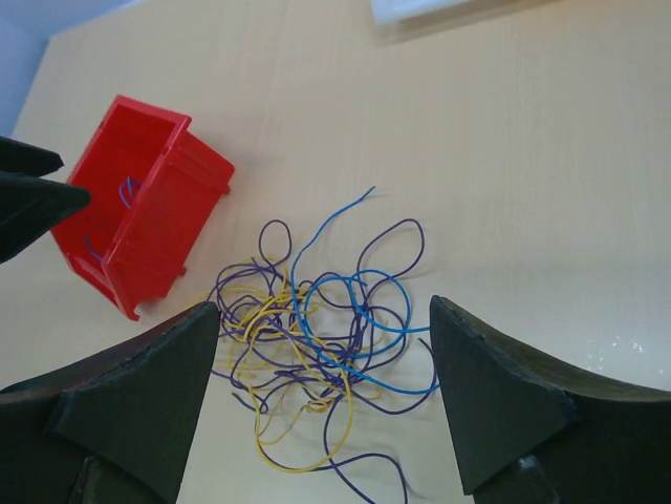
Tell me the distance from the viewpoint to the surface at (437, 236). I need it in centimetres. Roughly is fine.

30 cm.

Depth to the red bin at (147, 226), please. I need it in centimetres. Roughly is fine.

35 cm.

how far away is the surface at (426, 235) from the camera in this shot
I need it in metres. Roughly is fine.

0.30 m.

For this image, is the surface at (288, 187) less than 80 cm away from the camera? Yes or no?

Yes.

